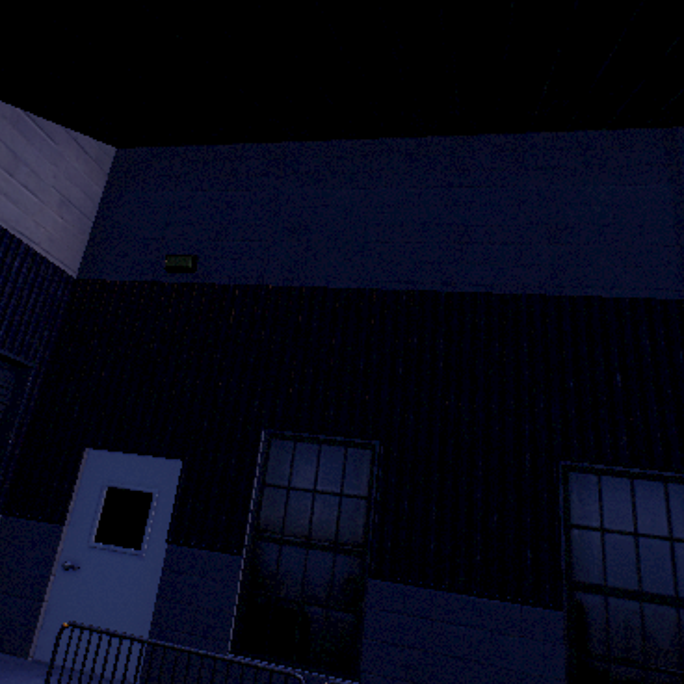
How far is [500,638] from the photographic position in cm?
671

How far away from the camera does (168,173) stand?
9.41 meters

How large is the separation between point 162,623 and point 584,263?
6.75 meters

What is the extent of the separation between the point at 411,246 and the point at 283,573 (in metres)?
4.45

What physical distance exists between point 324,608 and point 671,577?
12.0 ft

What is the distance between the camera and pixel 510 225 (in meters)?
8.07

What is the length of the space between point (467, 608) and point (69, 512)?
5.08 metres

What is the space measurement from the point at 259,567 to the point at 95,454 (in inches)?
108

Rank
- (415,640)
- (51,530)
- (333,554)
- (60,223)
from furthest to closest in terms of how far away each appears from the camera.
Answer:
(60,223), (51,530), (333,554), (415,640)

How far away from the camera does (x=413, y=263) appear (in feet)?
26.7

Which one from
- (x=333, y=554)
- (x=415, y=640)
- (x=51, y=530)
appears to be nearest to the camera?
(x=415, y=640)

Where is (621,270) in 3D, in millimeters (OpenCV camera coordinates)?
(3437, -954, 7632)

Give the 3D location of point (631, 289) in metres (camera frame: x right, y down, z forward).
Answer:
(3.49, -0.71, 7.54)

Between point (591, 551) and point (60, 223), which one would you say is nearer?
point (591, 551)

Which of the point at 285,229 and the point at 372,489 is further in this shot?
the point at 285,229

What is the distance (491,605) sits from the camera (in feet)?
22.4

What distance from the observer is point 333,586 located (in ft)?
23.8

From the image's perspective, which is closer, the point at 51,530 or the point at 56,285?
the point at 51,530

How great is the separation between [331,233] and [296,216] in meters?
0.64

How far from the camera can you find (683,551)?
681cm

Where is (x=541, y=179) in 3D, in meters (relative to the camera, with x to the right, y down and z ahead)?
(2.71, -2.29, 8.19)

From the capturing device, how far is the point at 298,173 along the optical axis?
894 centimetres

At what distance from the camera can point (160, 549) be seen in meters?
7.67
